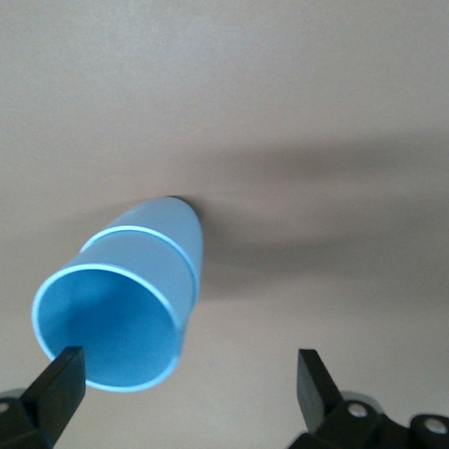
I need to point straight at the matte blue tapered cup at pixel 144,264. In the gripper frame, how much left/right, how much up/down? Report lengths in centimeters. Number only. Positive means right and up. -2.7, 3.7
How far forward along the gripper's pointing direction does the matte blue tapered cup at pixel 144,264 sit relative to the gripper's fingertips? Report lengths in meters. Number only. 0.027
